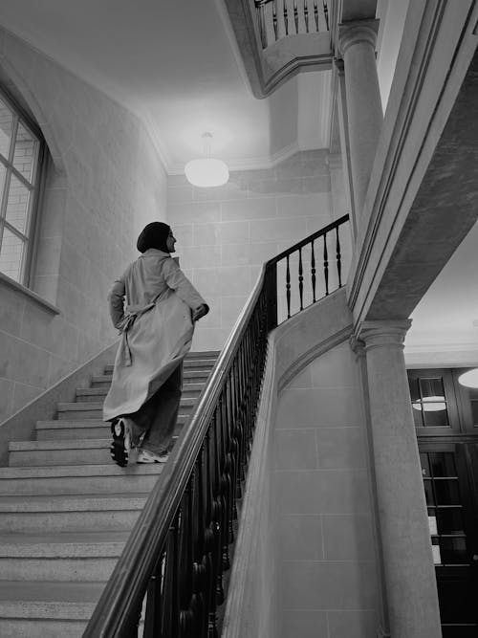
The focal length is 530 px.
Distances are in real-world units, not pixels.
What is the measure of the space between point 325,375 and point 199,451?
3.99m

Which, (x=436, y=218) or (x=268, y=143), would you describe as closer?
(x=436, y=218)

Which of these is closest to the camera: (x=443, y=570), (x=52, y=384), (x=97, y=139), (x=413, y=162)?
(x=413, y=162)

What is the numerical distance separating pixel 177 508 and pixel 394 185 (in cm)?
241

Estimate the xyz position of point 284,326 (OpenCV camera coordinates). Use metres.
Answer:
(0.47, 0.08, 5.50)

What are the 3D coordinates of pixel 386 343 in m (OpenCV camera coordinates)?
(1.34, 0.22, 4.76)

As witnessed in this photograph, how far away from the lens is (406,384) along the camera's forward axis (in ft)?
15.5

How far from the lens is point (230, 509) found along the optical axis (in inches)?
97.1

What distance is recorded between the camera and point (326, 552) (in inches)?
200

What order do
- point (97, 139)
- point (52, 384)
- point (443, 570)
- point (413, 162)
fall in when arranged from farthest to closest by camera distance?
1. point (443, 570)
2. point (97, 139)
3. point (52, 384)
4. point (413, 162)

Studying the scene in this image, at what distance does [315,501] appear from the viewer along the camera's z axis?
523cm

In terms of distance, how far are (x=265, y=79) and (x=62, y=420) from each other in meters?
4.63

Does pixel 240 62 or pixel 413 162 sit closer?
pixel 413 162

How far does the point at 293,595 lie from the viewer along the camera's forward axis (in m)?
4.95

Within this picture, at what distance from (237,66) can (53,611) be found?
18.9 feet

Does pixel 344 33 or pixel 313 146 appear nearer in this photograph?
pixel 344 33

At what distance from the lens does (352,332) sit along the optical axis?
5555 millimetres

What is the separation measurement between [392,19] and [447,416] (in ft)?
18.7

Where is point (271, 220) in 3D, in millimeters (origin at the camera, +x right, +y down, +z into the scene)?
(528, -1576, 8430)

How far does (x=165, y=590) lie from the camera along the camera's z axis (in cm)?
135

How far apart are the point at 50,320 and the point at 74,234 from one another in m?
1.04

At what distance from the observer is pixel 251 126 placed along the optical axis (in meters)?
7.73

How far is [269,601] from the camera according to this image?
11.3ft
